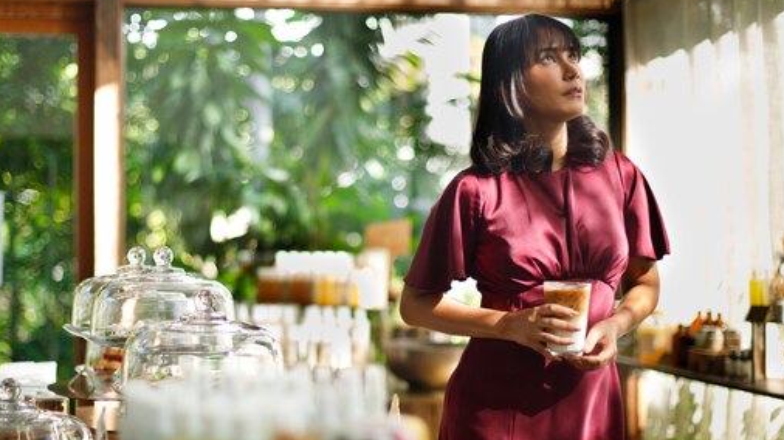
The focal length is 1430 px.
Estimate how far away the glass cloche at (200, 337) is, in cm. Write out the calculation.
Edges: (121, 366), (281, 352)
Physical size ~ 29.3 cm
Apparent size = sqrt((281 - 121)**2 + (366 - 352)**2) = 161 px
Distance from the camera = focal length * physical size / apparent size = 1430 * 29.3 / 161 = 260.2 cm
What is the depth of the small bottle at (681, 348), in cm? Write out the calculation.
Edges: (683, 325), (676, 367)
Physical size ~ 16.7 cm
Apparent size = sqrt((683 - 676)**2 + (367 - 325)**2) = 43 px
Distance from the camera = focal length * physical size / apparent size = 1430 * 16.7 / 43 = 555.4 cm
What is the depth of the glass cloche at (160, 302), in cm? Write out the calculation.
Edges: (90, 327), (231, 294)
Physical size ~ 35.1 cm
Apparent size = sqrt((231 - 90)**2 + (327 - 294)**2) = 145 px
Distance from the camera = focal length * physical size / apparent size = 1430 * 35.1 / 145 = 346.2 cm
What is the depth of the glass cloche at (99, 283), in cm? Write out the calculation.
Edges: (140, 245), (64, 330)
Physical size ~ 30.7 cm
Apparent size = sqrt((140 - 64)**2 + (330 - 245)**2) = 114 px
Distance from the camera = focal length * physical size / apparent size = 1430 * 30.7 / 114 = 385.1 cm
